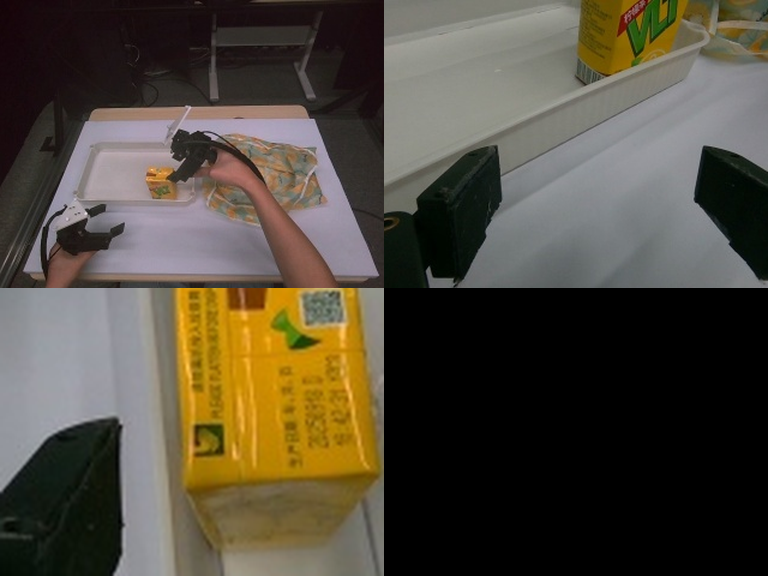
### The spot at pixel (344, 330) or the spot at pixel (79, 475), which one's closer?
spot at pixel (79, 475)

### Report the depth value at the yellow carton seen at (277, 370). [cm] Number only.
13.4

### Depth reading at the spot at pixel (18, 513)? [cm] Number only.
7.3

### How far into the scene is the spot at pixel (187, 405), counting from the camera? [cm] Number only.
13.3

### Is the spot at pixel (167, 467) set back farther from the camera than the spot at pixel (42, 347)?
no

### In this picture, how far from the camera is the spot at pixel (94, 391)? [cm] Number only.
25.4

